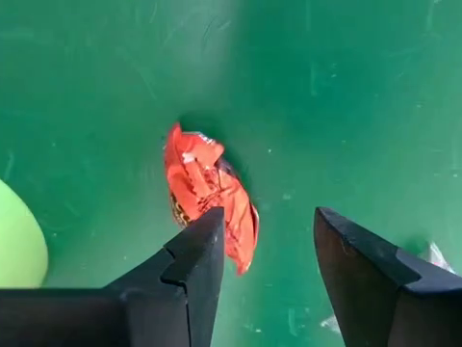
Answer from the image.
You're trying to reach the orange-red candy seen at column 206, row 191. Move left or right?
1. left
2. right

1

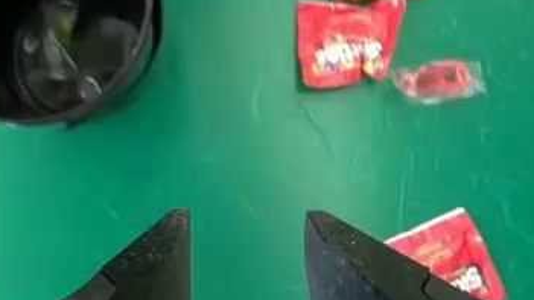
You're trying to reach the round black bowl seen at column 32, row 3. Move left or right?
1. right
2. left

2

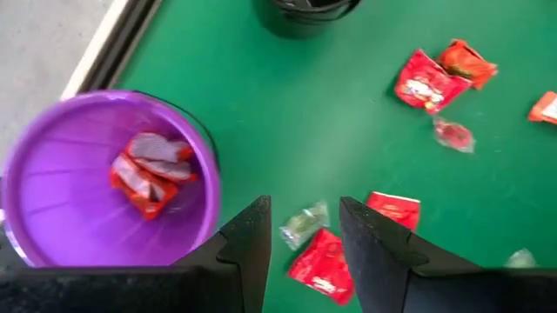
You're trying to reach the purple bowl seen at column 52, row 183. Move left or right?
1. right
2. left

2

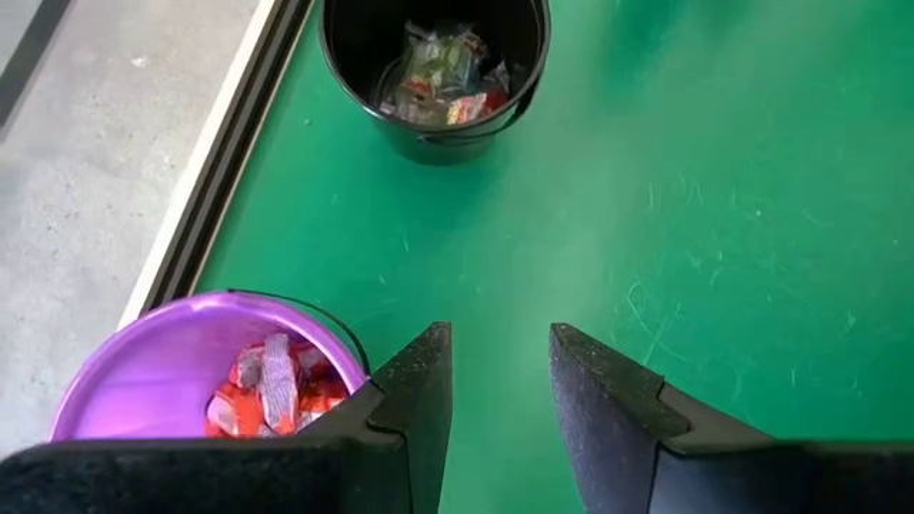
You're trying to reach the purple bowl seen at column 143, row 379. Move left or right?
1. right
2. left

2

